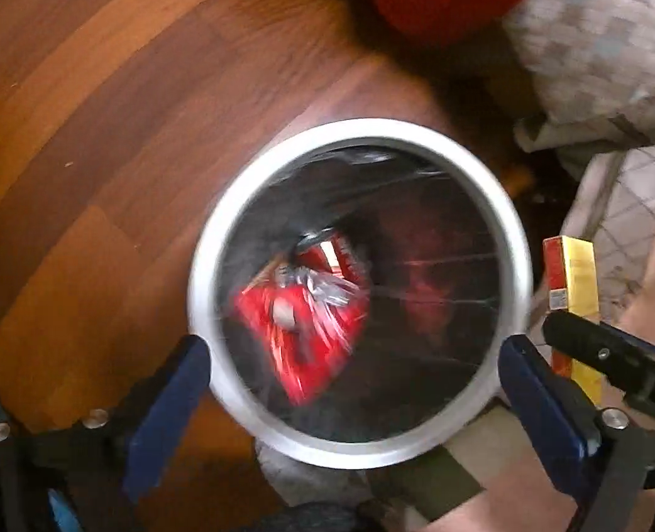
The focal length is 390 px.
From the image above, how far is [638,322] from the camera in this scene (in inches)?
9.65

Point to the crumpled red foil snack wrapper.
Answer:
[302, 328]

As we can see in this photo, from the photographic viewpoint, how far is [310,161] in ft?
0.810

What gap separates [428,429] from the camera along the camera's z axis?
0.897ft

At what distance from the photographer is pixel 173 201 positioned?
0.470 metres

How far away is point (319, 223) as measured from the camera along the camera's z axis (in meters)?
0.425

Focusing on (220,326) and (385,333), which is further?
(385,333)

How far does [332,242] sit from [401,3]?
329mm

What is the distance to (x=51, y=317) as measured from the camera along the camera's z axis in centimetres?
43.5

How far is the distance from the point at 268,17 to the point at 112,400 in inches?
23.43

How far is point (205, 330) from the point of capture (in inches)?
8.81

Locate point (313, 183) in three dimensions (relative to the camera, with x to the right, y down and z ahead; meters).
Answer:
(-0.011, -0.064, 0.297)

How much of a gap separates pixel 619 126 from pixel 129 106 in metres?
0.667

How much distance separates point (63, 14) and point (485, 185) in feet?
2.127

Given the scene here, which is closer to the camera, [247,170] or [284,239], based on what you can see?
[247,170]

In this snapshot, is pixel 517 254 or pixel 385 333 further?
pixel 385 333

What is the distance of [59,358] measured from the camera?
1.441 ft

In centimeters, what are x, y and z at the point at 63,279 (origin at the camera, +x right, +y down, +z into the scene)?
(-36.1, 2.7, 43.8)

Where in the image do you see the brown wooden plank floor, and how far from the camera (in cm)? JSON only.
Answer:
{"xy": [54, 67], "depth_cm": 41.2}
